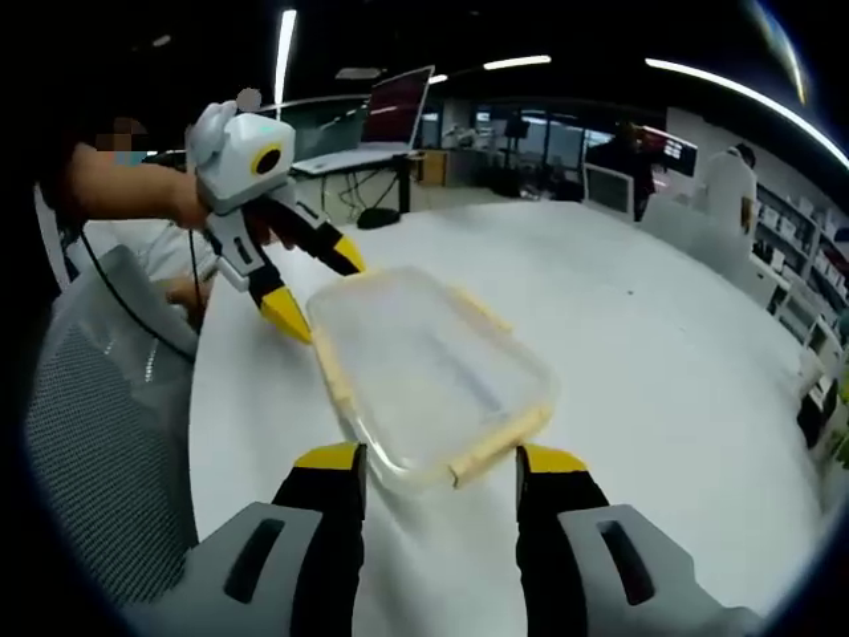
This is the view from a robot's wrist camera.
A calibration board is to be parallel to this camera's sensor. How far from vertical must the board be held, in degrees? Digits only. 37
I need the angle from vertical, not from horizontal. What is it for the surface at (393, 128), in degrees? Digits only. 16
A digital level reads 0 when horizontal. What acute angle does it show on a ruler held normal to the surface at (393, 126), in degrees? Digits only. 16
